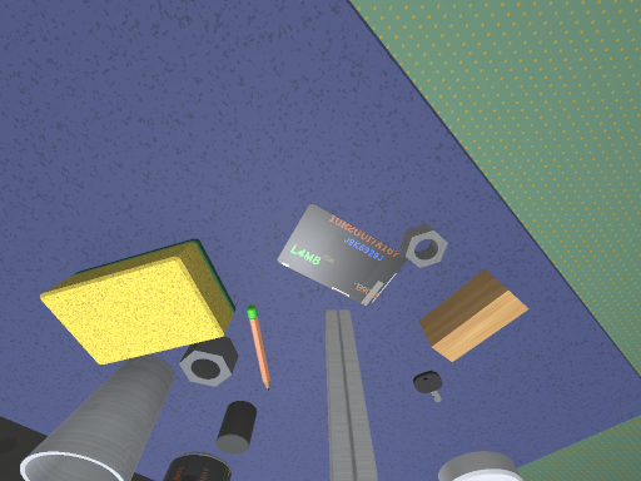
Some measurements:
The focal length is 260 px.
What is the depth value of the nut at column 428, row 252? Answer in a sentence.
I'd say 19.0 centimeters.
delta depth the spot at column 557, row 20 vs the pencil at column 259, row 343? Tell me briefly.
About 40.2 centimeters further away.
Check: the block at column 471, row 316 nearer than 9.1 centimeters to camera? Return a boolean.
false
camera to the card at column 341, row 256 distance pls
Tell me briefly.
Somewhere near 19.7 centimeters.
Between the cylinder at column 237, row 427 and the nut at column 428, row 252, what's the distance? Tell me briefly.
23.5 centimeters or so.
